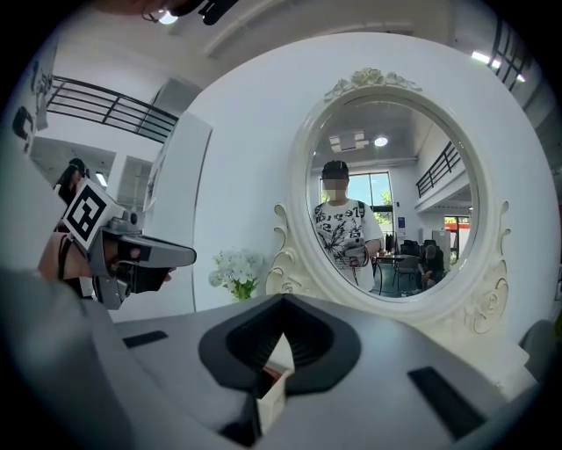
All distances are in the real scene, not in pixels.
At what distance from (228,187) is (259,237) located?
0.298 meters

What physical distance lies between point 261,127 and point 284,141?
179 millimetres

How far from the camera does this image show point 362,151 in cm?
29.3

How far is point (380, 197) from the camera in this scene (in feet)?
0.889

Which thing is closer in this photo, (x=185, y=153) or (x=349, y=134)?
(x=349, y=134)

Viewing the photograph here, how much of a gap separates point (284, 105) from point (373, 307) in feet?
2.385

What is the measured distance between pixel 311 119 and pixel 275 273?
1.485ft

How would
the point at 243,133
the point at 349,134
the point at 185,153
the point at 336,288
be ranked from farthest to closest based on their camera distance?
the point at 185,153
the point at 243,133
the point at 349,134
the point at 336,288

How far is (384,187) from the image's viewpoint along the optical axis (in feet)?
0.878

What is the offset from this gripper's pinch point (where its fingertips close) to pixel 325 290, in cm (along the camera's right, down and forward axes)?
(10.1, 8.4, 16.4)

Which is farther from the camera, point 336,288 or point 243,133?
point 243,133

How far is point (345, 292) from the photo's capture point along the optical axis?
24.8 cm

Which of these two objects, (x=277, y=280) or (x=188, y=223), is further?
(x=188, y=223)

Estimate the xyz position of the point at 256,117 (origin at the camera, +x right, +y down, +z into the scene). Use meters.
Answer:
(-0.122, -0.526, 0.515)

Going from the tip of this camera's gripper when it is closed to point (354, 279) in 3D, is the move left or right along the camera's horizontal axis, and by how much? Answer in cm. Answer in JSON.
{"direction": "right", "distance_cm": 17.1}

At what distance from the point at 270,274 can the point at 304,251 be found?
12.4 cm

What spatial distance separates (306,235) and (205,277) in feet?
2.096

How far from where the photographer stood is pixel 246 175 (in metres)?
0.515

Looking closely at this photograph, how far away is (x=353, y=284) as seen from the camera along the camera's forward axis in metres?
0.268

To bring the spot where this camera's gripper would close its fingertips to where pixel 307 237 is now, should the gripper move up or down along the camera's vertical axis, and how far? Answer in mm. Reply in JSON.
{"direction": "up", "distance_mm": 31}

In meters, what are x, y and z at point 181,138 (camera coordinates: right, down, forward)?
(-0.635, -0.565, 0.616)

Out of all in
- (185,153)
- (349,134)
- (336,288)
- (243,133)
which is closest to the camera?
(336,288)

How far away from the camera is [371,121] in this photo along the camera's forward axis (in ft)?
0.899

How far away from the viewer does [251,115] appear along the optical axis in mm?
538

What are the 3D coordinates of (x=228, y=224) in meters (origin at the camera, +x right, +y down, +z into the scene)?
(-0.233, -0.016, 0.550)

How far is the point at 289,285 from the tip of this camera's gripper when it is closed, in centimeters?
22.7

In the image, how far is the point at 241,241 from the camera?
50.5 cm
